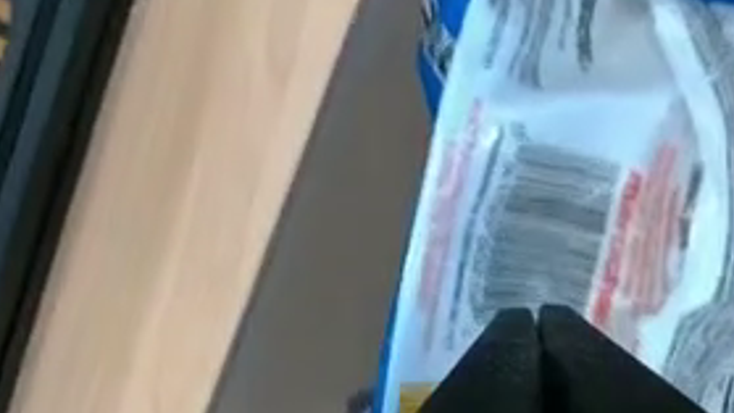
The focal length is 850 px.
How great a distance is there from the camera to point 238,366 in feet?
0.741

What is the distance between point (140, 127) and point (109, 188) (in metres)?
0.019

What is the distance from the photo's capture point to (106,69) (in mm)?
242

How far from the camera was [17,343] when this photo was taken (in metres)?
0.239

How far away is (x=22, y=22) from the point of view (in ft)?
0.764

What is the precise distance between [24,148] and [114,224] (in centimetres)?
3.0

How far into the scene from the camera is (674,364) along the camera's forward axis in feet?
0.462

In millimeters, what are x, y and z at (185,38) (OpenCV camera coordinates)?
(-49, -47, 240)

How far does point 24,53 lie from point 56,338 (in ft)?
0.251

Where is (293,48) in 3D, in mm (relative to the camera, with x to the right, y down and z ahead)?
(-19, -43, 232)

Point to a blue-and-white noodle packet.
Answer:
(653, 156)

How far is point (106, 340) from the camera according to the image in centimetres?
23.7

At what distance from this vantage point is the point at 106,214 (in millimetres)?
241

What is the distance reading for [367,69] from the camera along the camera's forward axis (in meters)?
0.224

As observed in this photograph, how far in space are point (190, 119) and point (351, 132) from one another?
0.046m
